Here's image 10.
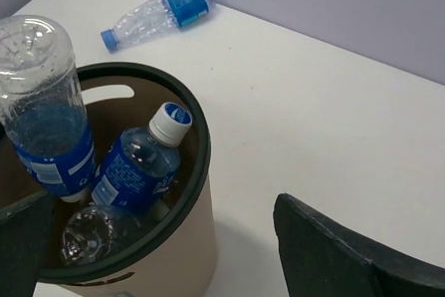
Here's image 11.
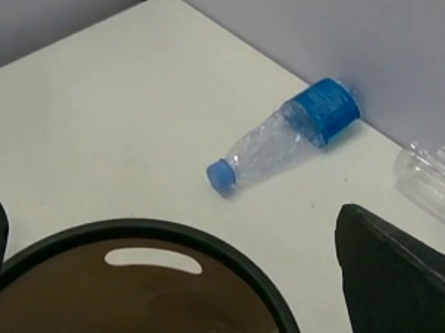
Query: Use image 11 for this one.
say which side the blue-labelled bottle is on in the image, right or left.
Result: Right.
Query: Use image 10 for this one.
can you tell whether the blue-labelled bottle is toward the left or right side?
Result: Left.
